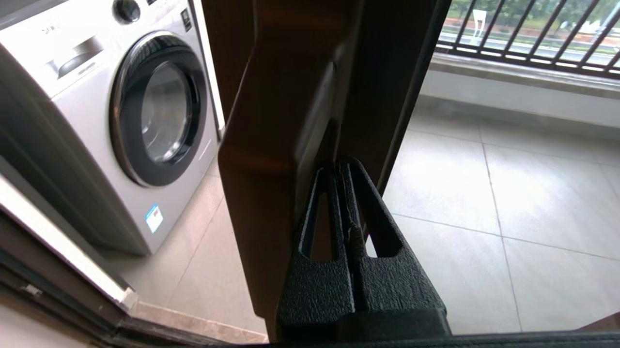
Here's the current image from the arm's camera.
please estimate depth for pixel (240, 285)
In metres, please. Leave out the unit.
1.105
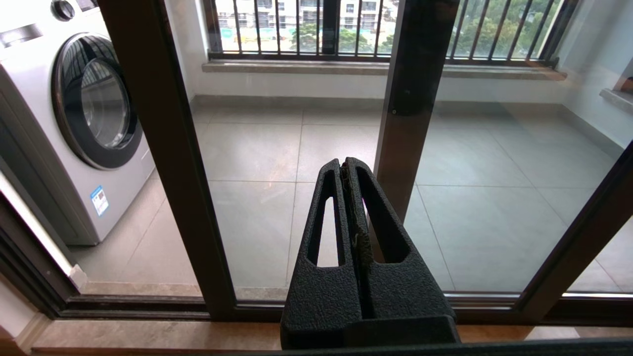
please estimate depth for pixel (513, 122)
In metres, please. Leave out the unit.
0.587
